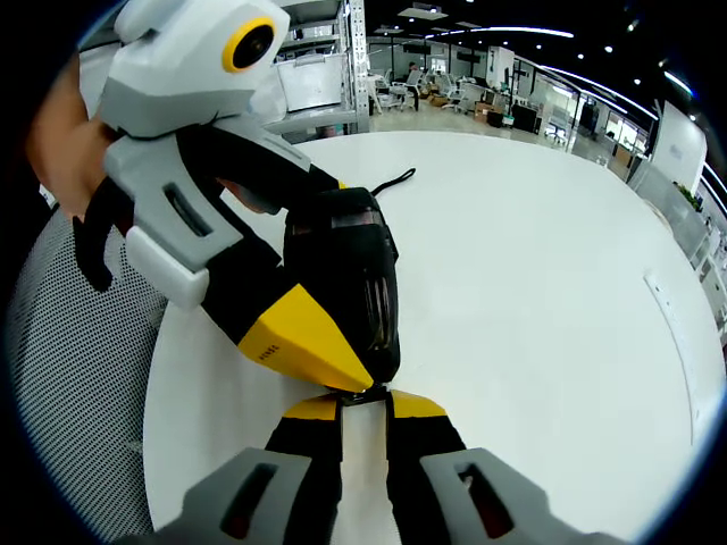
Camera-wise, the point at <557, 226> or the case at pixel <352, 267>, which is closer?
Weighing the point at <557, 226> against the case at pixel <352, 267> for camera distance, the nearer is the case at pixel <352, 267>.
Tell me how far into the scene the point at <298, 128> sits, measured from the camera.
Looking through the camera, the point at <298, 128> is about 29.3 in away.
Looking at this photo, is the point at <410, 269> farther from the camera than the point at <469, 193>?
No
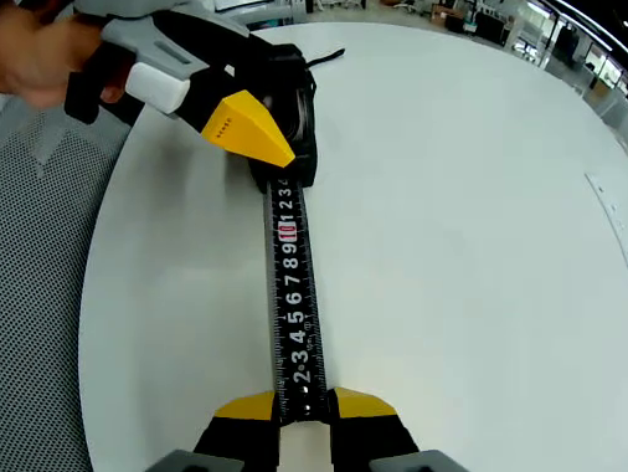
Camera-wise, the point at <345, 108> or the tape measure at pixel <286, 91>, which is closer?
Weighing the point at <345, 108> against the tape measure at pixel <286, 91> for camera distance, the nearer is the tape measure at pixel <286, 91>.
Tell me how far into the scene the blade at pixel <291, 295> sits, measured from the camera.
Looking through the camera, the blade at pixel <291, 295> is about 5.0 in away.
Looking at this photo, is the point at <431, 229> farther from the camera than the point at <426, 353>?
Yes
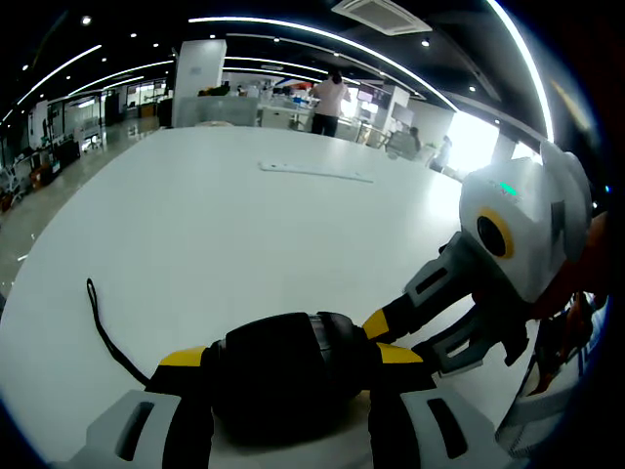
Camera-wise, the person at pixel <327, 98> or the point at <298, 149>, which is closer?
Weighing the person at pixel <327, 98> against the point at <298, 149> for camera distance, the nearer is the point at <298, 149>.
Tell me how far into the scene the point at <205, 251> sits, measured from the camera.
Looking through the camera, the point at <205, 251> is about 8.1 in away.
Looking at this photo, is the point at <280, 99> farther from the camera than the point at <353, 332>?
Yes
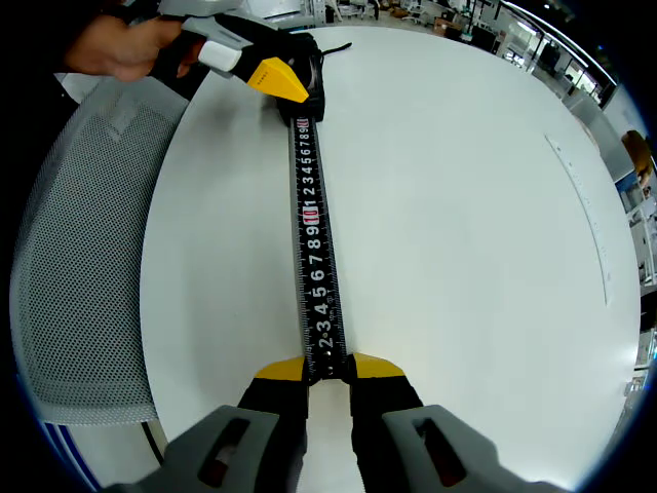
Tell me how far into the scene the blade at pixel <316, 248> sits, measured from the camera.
Looking through the camera, the blade at pixel <316, 248> is about 5.2 in away.
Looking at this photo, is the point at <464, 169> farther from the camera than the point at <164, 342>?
Yes
